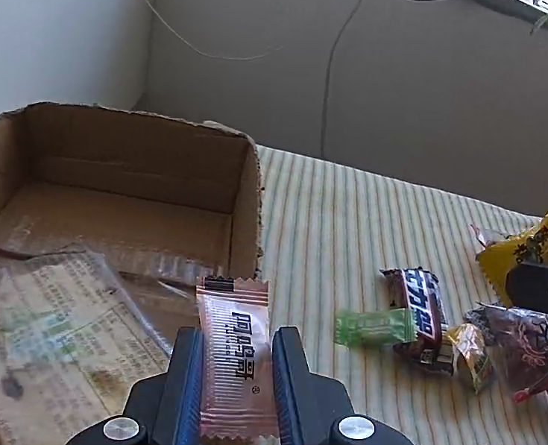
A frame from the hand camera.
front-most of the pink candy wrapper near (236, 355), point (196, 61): pink candy wrapper near (236, 355)
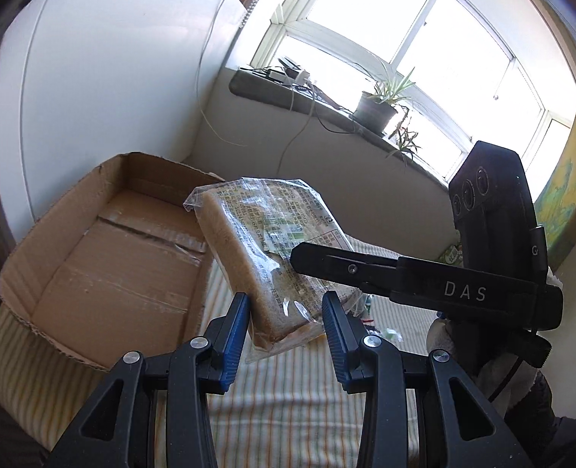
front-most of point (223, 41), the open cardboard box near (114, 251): open cardboard box near (114, 251)
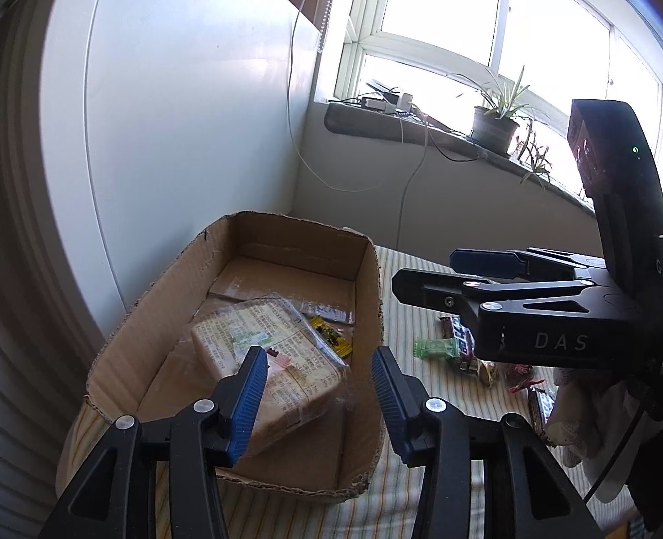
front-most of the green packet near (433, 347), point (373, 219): green packet near (433, 347)
